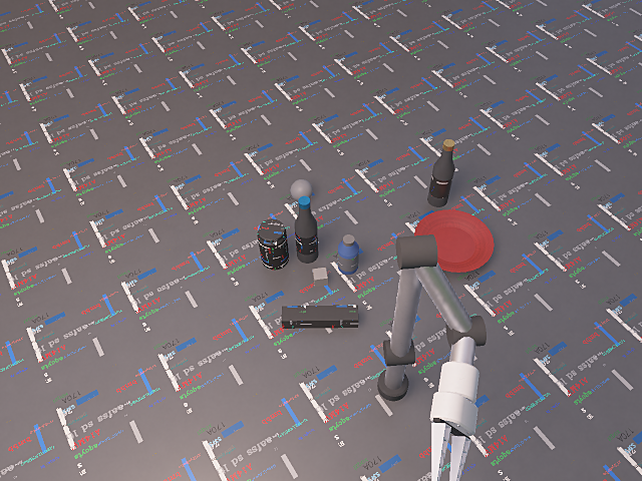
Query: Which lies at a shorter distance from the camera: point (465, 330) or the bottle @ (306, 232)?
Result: Point (465, 330)
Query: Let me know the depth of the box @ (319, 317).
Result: 5 ft
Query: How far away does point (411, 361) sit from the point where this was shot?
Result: 4 ft
